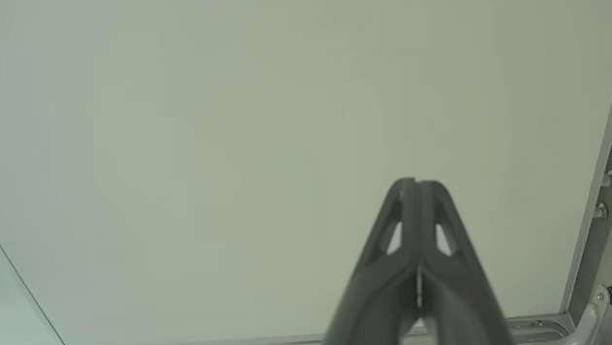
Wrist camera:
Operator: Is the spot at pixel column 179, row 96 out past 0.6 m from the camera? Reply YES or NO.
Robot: YES
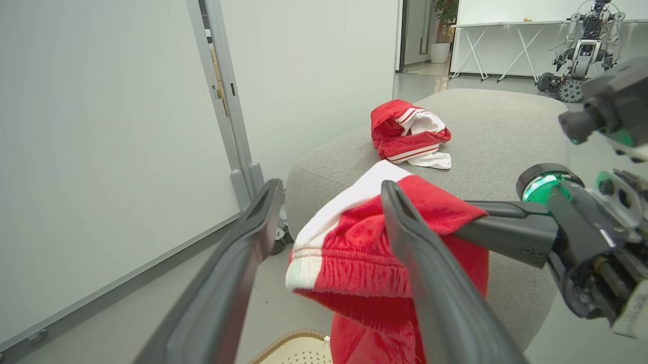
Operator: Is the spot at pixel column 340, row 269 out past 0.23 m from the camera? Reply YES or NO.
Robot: NO
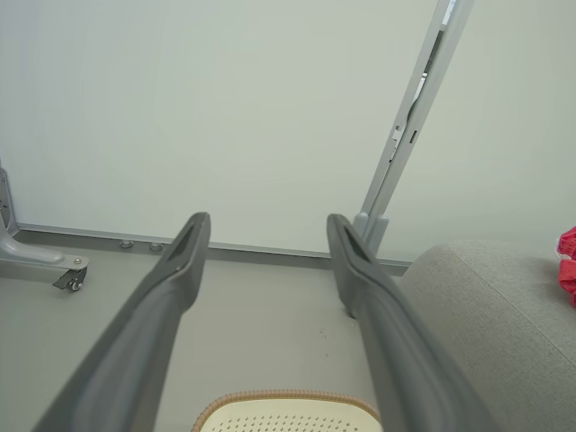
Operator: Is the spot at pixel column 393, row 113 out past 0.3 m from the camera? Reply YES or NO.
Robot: YES
